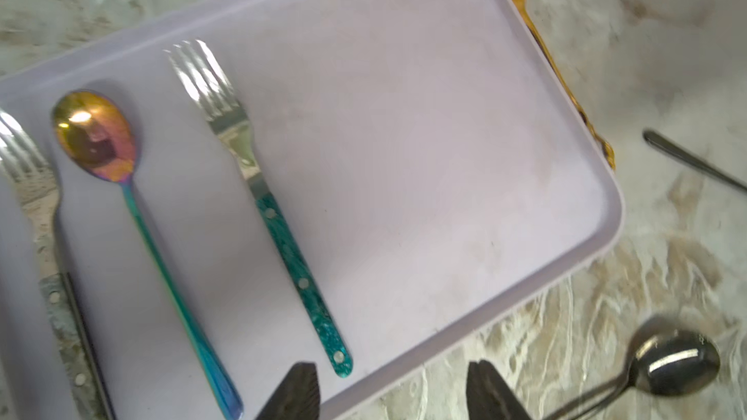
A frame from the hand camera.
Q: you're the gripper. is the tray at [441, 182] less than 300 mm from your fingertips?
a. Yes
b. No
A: a.
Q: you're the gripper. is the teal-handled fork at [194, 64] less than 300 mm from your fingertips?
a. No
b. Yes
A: b.
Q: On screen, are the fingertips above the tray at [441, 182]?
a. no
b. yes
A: a.
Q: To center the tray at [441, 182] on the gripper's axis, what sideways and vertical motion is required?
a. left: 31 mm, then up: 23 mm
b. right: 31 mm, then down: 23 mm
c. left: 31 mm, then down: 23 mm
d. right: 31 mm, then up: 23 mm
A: b.
